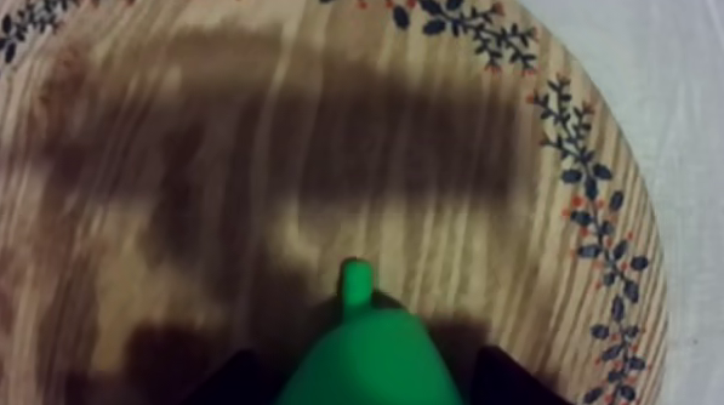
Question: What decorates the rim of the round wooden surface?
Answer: Dark leafy sprigs with red berries

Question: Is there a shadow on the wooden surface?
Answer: Yes, a dark shadow

Question: What's the camera's distance to the point at (x=267, y=72)? Tell me briefly.
Answer: 14.0 cm, roughly.

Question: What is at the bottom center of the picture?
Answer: A green object with a narrow tip

